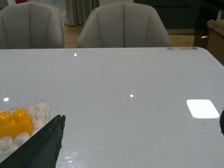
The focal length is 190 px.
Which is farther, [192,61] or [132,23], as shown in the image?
[132,23]

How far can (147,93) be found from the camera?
565 mm

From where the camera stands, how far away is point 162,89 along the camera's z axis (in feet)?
1.92

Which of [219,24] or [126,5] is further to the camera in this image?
[219,24]

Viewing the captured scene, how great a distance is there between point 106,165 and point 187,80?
0.40 meters

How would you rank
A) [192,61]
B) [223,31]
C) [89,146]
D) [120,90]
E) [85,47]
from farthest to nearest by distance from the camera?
[223,31] → [85,47] → [192,61] → [120,90] → [89,146]

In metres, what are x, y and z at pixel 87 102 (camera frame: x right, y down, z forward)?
(-0.069, 0.053, 0.538)

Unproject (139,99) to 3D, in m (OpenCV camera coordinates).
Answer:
(0.081, 0.043, 0.546)

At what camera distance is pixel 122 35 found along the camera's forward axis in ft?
3.23

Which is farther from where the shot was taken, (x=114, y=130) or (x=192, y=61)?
(x=192, y=61)

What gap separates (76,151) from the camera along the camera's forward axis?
399mm

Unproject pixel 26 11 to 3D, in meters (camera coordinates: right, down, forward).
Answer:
(-0.459, -0.388, 1.001)

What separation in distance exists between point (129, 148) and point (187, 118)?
0.573 feet

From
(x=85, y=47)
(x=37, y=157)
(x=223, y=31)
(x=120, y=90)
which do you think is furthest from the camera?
(x=223, y=31)

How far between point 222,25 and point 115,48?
1086 mm

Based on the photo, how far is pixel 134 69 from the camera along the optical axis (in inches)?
27.45

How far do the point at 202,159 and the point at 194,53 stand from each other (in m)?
0.55

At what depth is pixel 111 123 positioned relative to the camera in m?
0.47

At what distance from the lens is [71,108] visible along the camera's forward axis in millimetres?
518

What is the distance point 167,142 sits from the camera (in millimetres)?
411

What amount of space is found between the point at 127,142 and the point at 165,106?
0.16 meters

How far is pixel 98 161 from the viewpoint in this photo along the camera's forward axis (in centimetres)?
37.8

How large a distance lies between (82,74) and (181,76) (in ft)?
1.15
